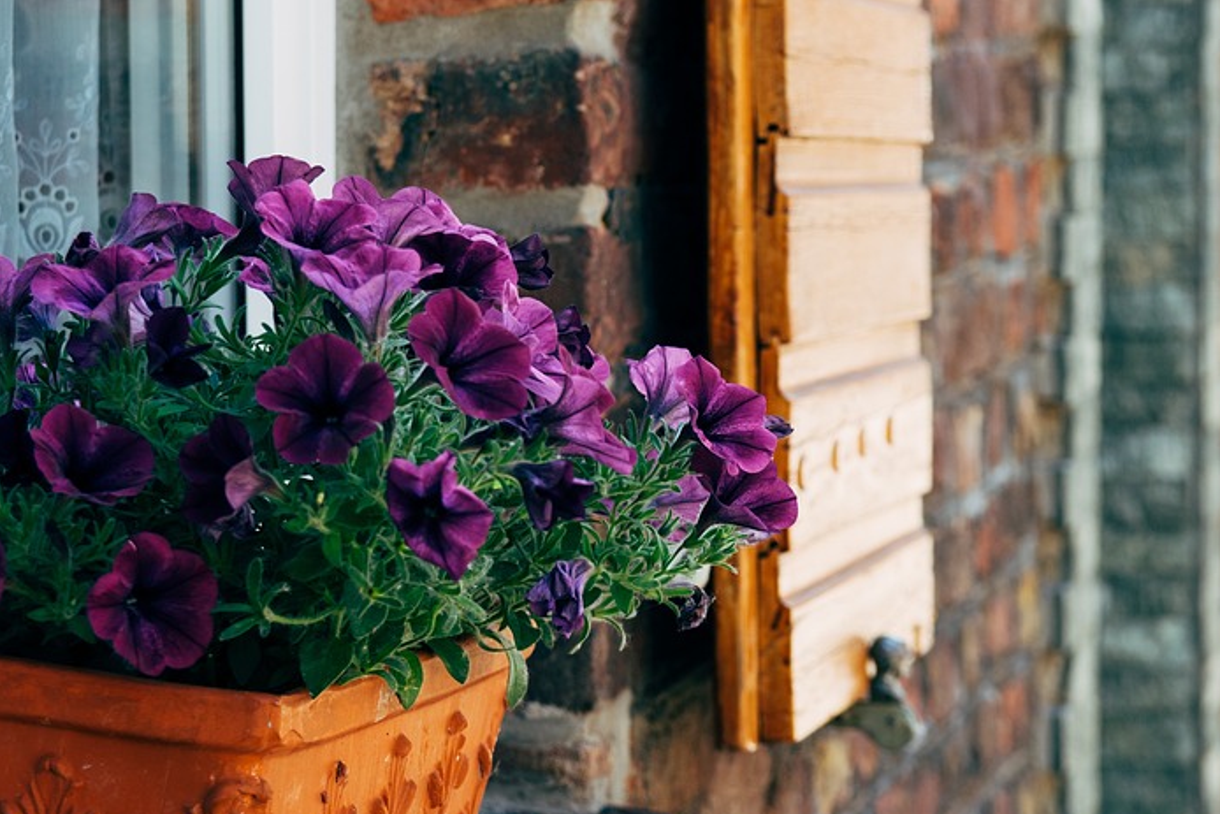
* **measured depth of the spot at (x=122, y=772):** 169 cm
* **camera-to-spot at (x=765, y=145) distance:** 216 cm
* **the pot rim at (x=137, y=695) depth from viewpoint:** 168 cm
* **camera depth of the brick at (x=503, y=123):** 208 cm
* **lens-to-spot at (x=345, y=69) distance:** 211 cm
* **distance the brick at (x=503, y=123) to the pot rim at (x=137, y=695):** 53 cm
